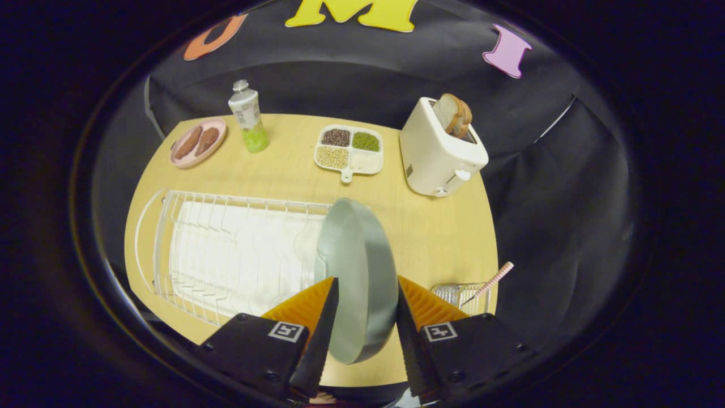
[request] What's the straight distance from the light wooden tabletop near <431, 233> over to the dish rack near <226, 249> (millimetres)? Format: JSON
[reply] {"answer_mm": 470}
[request] As seen in the photo, which lies farther from the camera: the point at <276, 324> or the point at <337, 165>? Format: JSON
[reply] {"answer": "point at <337, 165>"}
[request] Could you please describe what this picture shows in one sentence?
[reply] A gripper holds a pale grey-green round dish above a light wooden table with a white wire rack, a toaster, a bottle and some food on it, against a black backdrop.
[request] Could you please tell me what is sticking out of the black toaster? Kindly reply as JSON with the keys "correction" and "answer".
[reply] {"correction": "The toaster is white, not black.", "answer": "slices of bread"}
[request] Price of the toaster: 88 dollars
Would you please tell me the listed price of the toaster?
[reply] 88 dollars
[request] depth of the dish rack near <226, 249>
(Unit: millimetres) Format: JSON
[reply] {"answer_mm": 274}
[request] Report the depth value at the light wooden tabletop near <431, 233>. (Unit: millimetres) Format: JSON
[reply] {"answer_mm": 431}
